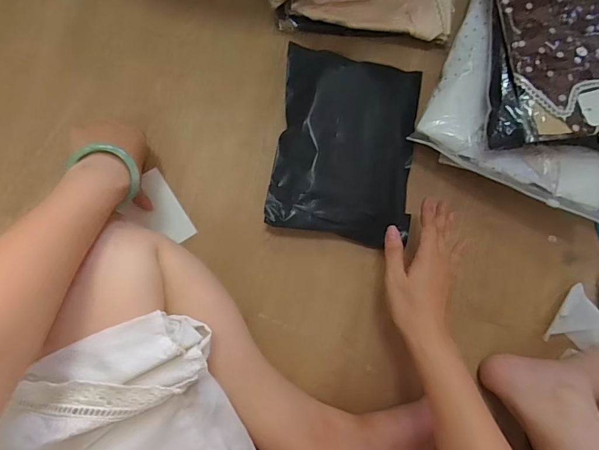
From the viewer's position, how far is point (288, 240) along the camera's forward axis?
0.53 metres

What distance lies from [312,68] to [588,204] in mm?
378

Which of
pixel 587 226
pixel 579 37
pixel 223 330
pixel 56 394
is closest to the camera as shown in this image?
pixel 56 394

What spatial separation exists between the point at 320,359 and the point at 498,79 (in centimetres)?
40.9

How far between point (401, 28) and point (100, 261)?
48.0 centimetres

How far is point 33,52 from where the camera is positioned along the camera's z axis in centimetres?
51.6

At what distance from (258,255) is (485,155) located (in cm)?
31.0

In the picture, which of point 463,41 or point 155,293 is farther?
point 463,41

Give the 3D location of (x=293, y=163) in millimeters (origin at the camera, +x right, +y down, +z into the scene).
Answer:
(-7, -76, 496)

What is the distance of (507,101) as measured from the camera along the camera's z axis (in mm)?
473

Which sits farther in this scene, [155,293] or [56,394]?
[155,293]

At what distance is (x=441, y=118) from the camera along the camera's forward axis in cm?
51.8

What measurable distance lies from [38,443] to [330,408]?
0.30 meters

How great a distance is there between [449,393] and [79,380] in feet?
1.03

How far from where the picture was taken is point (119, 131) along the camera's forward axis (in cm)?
44.4

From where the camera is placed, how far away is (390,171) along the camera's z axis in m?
0.51

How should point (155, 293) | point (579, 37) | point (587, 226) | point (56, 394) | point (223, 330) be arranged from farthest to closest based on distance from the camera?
1. point (587, 226)
2. point (579, 37)
3. point (223, 330)
4. point (155, 293)
5. point (56, 394)

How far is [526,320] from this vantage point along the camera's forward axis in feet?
1.80

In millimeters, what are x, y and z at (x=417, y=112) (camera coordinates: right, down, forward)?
(162, -154, 552)

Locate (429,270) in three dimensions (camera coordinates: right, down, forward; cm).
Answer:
(13.8, 4.9, 42.9)

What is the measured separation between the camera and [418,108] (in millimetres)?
554

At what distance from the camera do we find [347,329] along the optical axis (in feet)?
1.71

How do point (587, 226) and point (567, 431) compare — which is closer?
point (567, 431)
